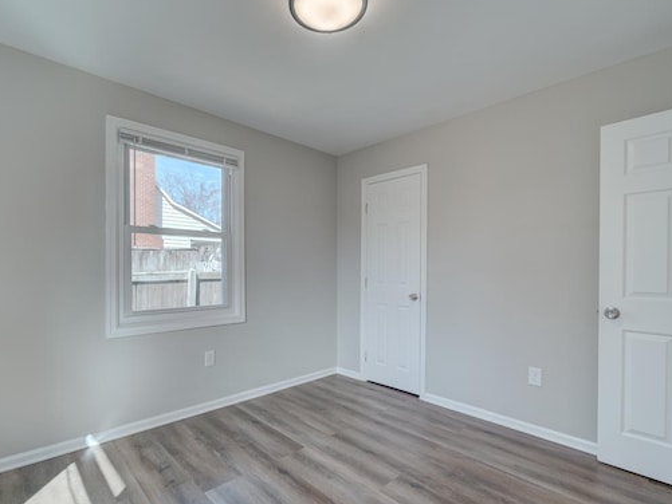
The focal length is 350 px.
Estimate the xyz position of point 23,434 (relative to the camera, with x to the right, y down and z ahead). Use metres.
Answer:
(-1.90, 1.11, 1.90)

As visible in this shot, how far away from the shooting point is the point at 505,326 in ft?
8.94

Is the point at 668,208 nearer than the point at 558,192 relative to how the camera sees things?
Yes

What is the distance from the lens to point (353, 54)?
216cm

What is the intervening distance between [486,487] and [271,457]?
49.0 inches

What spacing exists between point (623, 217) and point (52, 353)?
3591 mm

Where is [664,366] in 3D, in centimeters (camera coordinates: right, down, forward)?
(182, 65, 203)

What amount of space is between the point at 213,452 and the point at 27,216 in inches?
73.6

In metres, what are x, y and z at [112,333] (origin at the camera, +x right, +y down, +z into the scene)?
(-1.57, 0.57, 2.27)

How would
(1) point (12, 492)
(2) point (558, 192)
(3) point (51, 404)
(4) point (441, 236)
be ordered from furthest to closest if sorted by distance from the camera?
(4) point (441, 236), (2) point (558, 192), (3) point (51, 404), (1) point (12, 492)

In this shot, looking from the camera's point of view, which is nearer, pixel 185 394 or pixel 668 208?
pixel 668 208

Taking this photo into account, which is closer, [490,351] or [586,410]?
[586,410]

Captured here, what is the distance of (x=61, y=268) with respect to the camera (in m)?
2.08

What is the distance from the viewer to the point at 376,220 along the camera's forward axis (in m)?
3.63

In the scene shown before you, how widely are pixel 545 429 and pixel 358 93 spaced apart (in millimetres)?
2763

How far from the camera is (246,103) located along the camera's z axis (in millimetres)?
2755

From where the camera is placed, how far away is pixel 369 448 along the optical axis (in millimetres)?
2257

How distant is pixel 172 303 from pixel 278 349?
3.72ft

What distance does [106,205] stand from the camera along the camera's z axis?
228 centimetres

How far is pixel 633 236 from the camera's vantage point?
7.09ft

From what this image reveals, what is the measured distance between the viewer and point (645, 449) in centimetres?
205

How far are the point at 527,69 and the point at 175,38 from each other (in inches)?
86.1

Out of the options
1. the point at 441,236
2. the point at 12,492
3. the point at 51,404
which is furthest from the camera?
the point at 441,236
